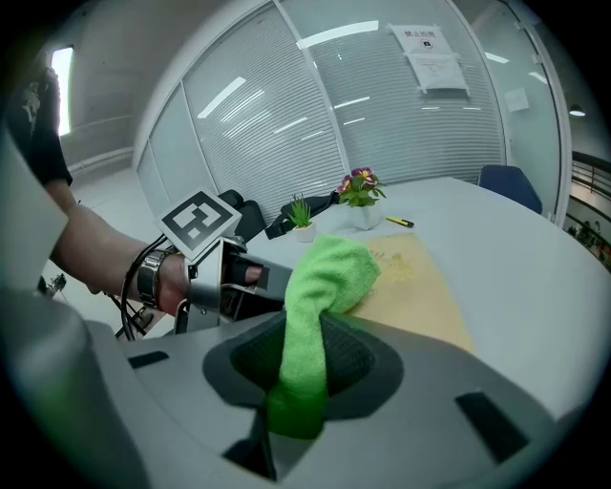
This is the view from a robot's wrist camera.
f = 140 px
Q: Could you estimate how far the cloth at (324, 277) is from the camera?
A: roughly 11.1 cm
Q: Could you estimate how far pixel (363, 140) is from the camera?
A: roughly 67.4 cm
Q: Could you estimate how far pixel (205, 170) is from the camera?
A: roughly 108.1 cm
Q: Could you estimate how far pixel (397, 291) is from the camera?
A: roughly 12.3 cm
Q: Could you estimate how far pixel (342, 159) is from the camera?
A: roughly 74.5 cm
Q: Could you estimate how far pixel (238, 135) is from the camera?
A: roughly 84.6 cm
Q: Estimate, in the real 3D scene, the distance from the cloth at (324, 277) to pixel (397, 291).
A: roughly 7.9 cm
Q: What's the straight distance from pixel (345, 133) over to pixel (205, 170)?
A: roughly 120.2 cm
